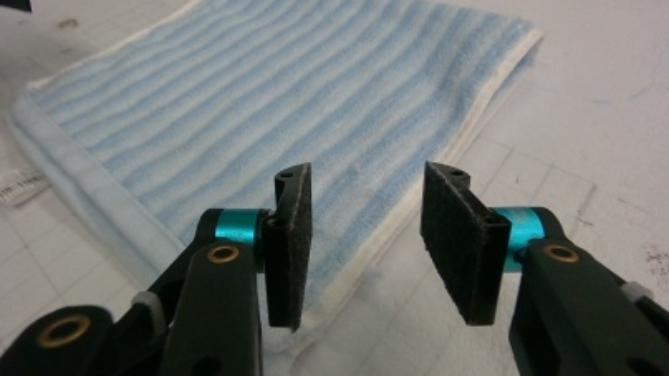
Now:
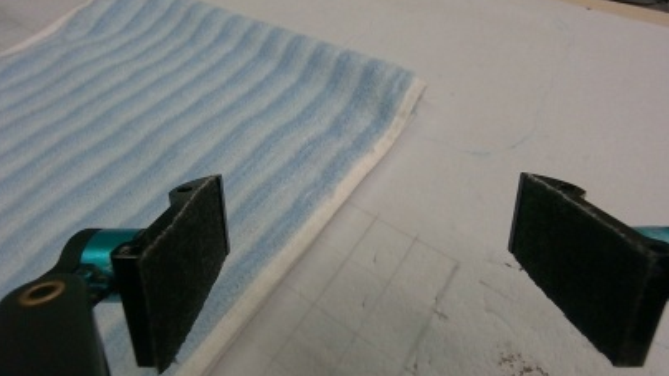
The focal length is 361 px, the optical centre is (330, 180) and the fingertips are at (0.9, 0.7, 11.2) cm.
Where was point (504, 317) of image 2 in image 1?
[646, 226]
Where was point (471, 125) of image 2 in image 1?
[588, 78]
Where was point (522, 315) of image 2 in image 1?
[664, 225]
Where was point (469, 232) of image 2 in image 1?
[601, 162]
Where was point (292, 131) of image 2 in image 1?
[422, 77]
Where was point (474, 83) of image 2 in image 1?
[586, 44]
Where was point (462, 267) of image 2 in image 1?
[600, 188]
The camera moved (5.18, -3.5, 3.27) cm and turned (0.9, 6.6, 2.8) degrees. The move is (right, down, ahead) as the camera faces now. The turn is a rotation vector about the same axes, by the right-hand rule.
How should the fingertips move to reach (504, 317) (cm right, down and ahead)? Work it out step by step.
Same point in image 1: (646, 226)
Lens distortion: small
With the camera's turn undone = (646, 226) rotated by (-0.9, -6.6, -2.8) degrees = (581, 214)
Parallax in y = 214 - 317 = -103 px
Pixels from centre = 214 - 180 = 34 px
Depth = (focal length · move down - pixels from centre · move ahead) / parallax = (361 · (-3.5) - 34 · 3.27) / (-103) = (-1263.5 - 111.18) / (-103) = -1374.68 / (-103) = 13.3 cm
Right of the camera = (x - centre x) · depth / focal length = (504 - 330) · 13.3 / 361 = 6.4 cm
Down from the camera = (y - centre y) · depth / focal length = (317 - 180) · 13.3 / 361 = 5.0 cm
Offset = (right, down, depth) - fingertips = (6.4, 5.0, 13.3) - (0.9, 0.7, 11.2) = (5.5, 4.3, 2.1) cm
Between the fingers? no
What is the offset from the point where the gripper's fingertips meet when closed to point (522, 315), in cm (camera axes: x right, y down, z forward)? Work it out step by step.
Same point in image 1: (664, 225)
Lens distortion: small
With the camera's turn undone = (664, 225) rotated by (-0.9, -6.6, -2.8) degrees = (596, 212)
Parallax in y = 212 - 315 = -103 px
Pixels from centre = 212 - 180 = 32 px
Depth = (focal length · move down - pixels from centre · move ahead) / parallax = (361 · (-3.5) - 32 · 3.27) / (-103) = (-1263.5 - 104.64) / (-103) = -1368.14 / (-103) = 13.3 cm
Right of the camera = (x - centre x) · depth / focal length = (522 - 330) · 13.3 / 361 = 7.1 cm
Down from the camera = (y - centre y) · depth / focal length = (315 - 180) · 13.3 / 361 = 5.0 cm
Offset = (right, down, depth) - fingertips = (7.1, 5.0, 13.3) - (0.9, 0.7, 11.2) = (6.2, 4.3, 2.1) cm
Between the fingers? no
